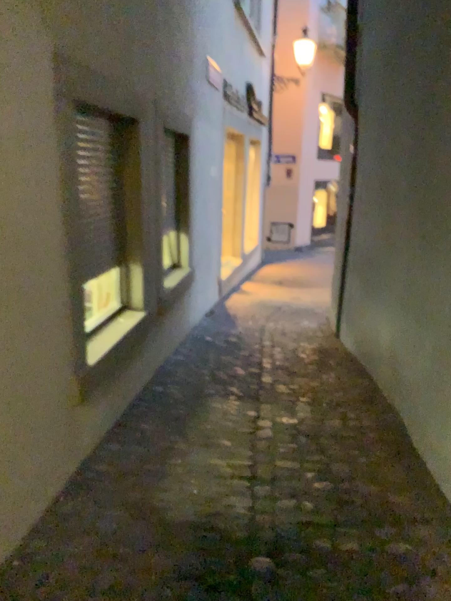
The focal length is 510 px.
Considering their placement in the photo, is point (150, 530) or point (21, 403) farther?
point (150, 530)

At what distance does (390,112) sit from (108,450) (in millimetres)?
2678

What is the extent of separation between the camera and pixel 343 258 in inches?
191

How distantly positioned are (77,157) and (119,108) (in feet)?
1.62

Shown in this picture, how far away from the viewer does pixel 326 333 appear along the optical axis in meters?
4.94

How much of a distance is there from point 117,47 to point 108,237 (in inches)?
38.4

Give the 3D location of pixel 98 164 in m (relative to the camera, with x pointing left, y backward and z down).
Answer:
(0.66, -2.64, -0.68)

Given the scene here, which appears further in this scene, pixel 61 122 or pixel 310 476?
pixel 310 476

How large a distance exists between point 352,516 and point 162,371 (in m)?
1.93

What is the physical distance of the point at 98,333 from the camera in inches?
105

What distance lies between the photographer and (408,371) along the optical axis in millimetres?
2832

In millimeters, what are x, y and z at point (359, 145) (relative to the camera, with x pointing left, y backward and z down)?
(-1116, -4180, -1228)

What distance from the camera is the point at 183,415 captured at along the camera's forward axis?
9.78 feet

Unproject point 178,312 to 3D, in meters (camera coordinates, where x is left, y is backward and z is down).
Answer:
(0.40, -4.40, 0.16)

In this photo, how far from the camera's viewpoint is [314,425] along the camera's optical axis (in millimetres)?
2928

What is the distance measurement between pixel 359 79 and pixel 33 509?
3.83m

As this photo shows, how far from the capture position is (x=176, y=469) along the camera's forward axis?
2.39 metres

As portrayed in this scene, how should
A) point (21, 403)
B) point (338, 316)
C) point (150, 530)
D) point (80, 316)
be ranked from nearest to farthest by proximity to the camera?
point (21, 403)
point (150, 530)
point (80, 316)
point (338, 316)

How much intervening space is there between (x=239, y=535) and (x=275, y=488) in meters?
0.37

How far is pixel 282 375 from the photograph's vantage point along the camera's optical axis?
3.77m

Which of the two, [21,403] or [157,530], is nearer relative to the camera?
[21,403]

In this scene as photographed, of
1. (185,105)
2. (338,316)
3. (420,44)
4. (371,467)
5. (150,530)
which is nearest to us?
(150,530)

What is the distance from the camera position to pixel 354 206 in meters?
4.40
